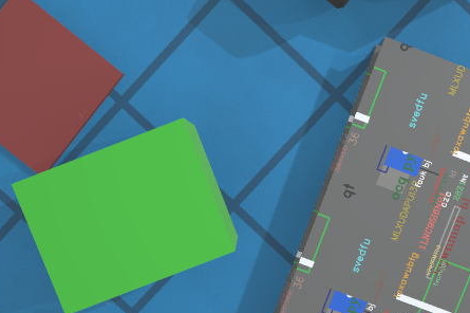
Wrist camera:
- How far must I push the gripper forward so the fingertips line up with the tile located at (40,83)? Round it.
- 0.11 metres.
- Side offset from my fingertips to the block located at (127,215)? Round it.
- 0.04 metres left.
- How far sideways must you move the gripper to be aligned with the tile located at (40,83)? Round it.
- 0.07 metres left.
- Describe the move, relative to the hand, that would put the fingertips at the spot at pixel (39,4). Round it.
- 0.07 metres left, then 0.03 metres up, then 0.12 metres forward.
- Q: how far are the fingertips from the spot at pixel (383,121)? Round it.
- 0.10 metres.
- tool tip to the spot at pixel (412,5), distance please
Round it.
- 0.13 metres.
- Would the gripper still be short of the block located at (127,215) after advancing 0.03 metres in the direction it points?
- Yes.
